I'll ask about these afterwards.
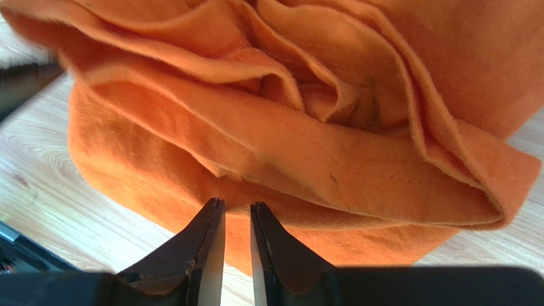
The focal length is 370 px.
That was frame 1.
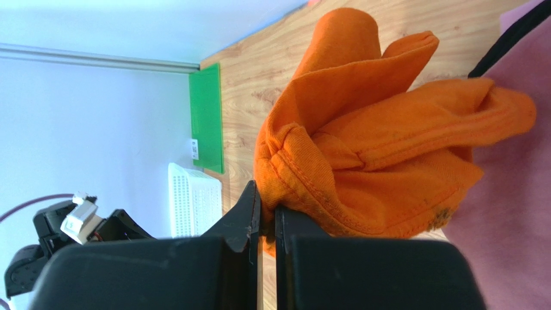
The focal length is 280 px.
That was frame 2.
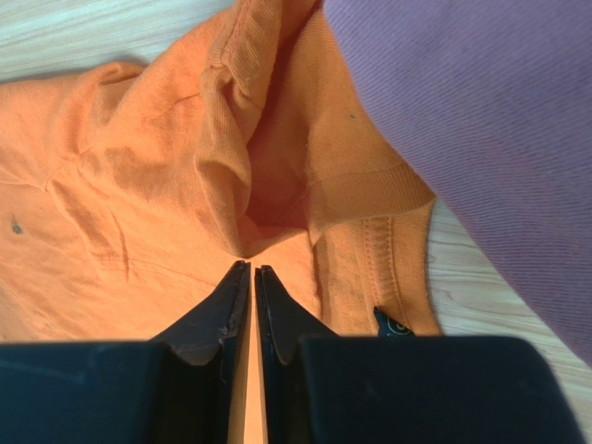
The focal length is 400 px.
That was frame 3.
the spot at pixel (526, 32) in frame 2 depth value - 0.211 m
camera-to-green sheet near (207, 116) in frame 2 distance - 0.862 m
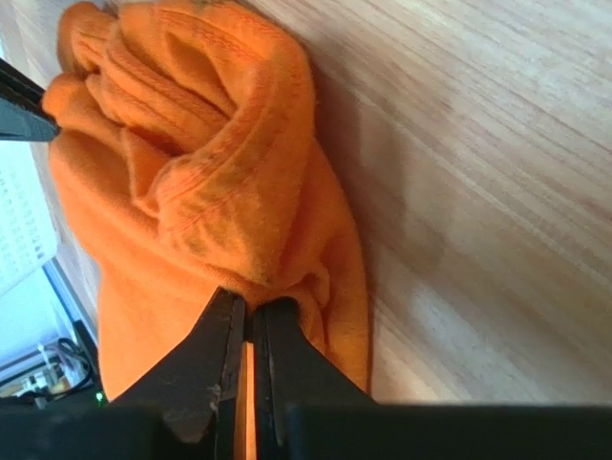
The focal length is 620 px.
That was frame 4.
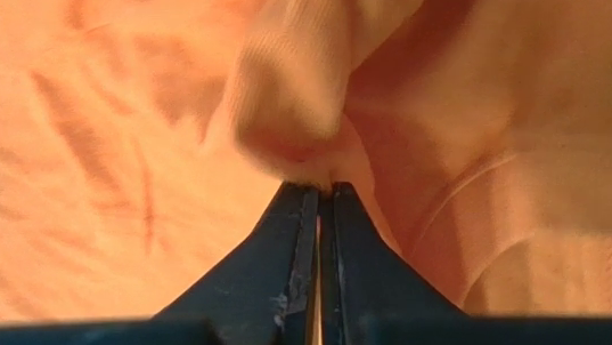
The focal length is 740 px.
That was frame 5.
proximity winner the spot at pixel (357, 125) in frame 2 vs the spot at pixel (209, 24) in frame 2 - the spot at pixel (357, 125) in frame 2
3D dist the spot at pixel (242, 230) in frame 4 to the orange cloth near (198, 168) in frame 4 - 0.016 m
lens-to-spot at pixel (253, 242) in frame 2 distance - 0.072 m
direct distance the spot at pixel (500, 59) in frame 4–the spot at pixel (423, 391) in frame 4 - 0.081 m
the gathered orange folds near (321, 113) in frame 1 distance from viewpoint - 0.113 m
